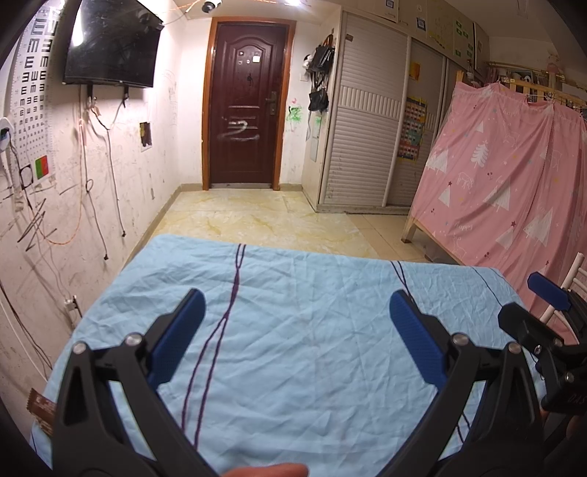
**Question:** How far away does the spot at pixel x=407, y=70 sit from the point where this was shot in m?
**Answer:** 1.60

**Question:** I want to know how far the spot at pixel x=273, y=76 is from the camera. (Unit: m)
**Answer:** 2.01

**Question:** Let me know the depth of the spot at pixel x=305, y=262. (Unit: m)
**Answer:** 0.28

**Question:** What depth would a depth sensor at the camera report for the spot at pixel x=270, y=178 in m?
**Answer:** 2.60

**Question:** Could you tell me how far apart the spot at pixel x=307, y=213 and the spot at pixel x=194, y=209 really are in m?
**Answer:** 1.10

